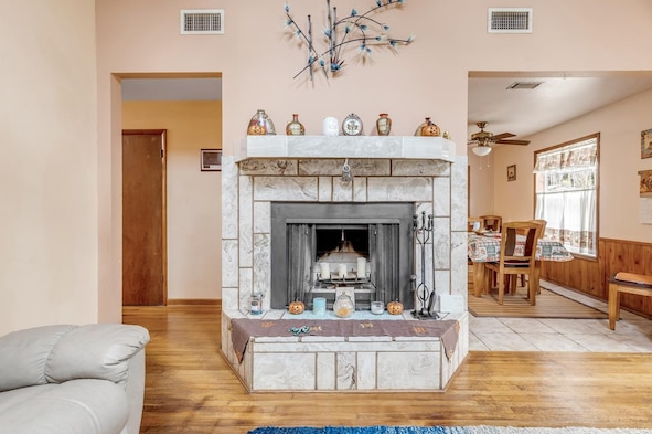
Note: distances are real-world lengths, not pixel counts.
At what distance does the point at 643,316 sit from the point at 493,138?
2663 millimetres

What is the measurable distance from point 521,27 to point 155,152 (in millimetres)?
3733

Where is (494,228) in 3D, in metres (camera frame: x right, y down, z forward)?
(2.86, 0.19, 5.97)

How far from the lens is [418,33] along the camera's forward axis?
2624mm

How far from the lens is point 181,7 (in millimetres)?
2706

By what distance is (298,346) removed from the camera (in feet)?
7.17

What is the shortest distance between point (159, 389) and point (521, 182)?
21.6ft

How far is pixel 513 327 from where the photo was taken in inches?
131

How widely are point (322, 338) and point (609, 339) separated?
259 centimetres

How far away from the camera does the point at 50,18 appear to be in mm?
2304

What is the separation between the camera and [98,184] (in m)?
2.75

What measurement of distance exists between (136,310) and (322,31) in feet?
11.1

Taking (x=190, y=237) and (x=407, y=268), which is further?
(x=190, y=237)

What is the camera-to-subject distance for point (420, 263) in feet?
8.72

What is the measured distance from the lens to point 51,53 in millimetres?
2313

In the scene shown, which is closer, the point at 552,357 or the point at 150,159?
the point at 552,357

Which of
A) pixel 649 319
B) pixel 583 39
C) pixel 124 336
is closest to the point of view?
pixel 124 336

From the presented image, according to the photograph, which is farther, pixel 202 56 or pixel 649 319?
pixel 649 319

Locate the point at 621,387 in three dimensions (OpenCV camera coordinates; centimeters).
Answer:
(185, 106, 219)

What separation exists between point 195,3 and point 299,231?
6.14 feet

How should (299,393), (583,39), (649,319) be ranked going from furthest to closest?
(649,319)
(583,39)
(299,393)

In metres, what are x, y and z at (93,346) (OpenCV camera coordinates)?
(-0.86, 0.48, 1.36)

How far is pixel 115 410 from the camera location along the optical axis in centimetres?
127
